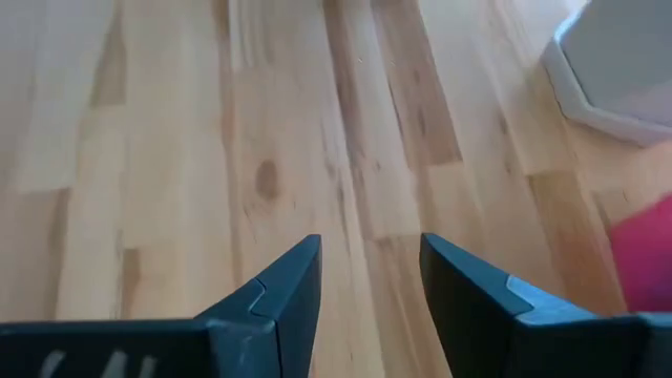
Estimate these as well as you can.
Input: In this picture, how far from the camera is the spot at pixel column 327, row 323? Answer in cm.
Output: 23.1 cm
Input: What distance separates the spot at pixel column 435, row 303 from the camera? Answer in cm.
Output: 9.2 cm
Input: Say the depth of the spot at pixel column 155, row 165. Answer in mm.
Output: 274 mm
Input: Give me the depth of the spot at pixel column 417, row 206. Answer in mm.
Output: 256 mm
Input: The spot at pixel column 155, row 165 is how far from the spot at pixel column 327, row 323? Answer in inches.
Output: 7.2 in
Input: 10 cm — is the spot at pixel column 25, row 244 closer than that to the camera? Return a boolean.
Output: False
